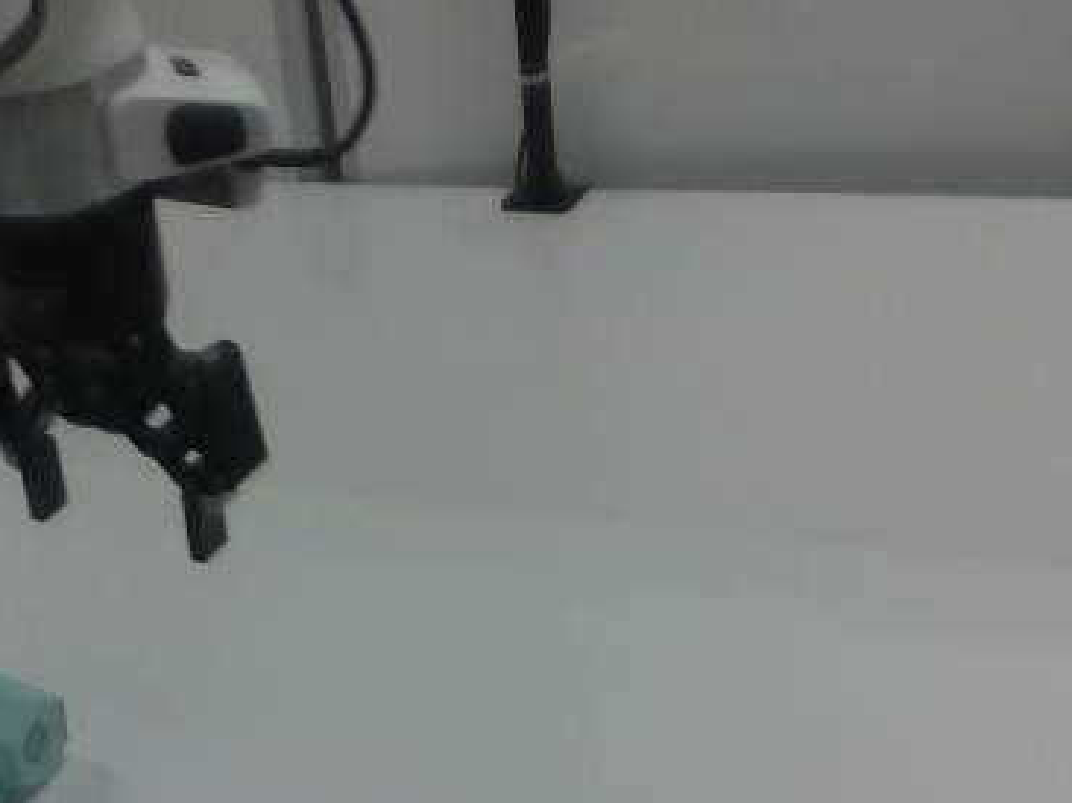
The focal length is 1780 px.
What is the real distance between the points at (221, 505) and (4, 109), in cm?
19.7
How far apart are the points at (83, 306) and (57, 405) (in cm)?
7.6
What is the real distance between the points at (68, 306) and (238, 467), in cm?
9.8
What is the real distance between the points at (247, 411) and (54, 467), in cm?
12.5
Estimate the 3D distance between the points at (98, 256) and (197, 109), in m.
0.07
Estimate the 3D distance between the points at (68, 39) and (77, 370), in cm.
15.2
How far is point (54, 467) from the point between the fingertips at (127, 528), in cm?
4.8
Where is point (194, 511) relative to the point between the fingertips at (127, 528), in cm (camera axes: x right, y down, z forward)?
3.3, -0.6, -4.6
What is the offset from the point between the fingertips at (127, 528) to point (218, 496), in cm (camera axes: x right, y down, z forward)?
4.3, -1.2, -4.2
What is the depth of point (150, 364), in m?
0.74
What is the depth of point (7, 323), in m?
0.73
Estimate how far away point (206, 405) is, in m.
0.73
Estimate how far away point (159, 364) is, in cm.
73.7
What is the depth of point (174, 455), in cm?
75.5
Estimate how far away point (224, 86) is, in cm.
69.8
